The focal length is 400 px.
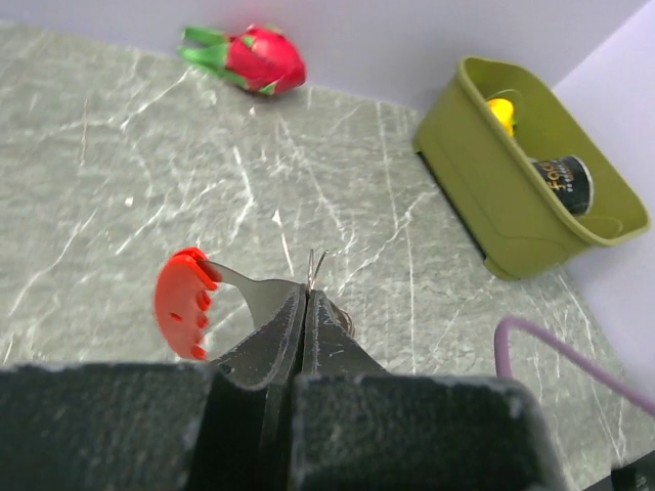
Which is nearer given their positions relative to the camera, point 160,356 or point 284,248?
point 160,356

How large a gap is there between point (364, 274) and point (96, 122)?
1.273 feet

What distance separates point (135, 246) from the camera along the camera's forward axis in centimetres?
42.6

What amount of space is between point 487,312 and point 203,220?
17.41 inches

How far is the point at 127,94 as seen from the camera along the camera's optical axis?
0.526 metres

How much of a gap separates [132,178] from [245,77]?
23.8cm

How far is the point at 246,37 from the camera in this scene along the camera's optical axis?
1.872 feet

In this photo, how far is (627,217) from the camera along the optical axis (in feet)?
2.253

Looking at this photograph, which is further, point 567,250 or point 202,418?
point 567,250

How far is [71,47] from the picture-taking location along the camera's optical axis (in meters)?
0.525

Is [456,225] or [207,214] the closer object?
[207,214]

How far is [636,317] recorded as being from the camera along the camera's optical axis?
73.1 cm

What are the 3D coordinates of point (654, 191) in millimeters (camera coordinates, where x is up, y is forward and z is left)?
(101, 710, -589)

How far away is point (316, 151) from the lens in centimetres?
63.4

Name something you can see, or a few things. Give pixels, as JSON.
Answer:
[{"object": "keyring", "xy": [184, 304]}]

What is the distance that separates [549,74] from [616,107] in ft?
0.482

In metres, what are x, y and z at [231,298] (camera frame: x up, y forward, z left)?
(-0.056, 0.445, 0.105)

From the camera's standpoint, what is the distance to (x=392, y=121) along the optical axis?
30.64 inches
